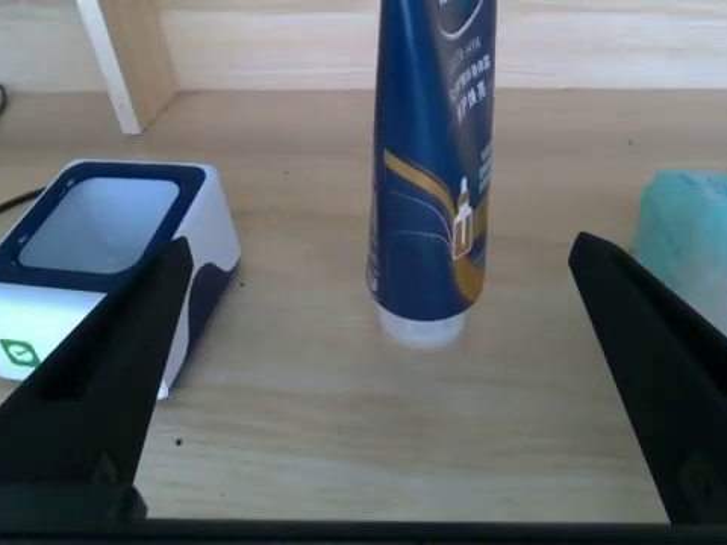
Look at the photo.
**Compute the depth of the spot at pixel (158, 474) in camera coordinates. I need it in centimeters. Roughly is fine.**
Approximately 21 centimeters.

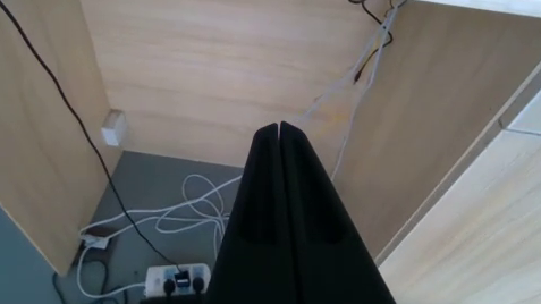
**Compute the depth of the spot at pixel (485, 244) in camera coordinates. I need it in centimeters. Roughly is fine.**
Approximately 61 centimeters.

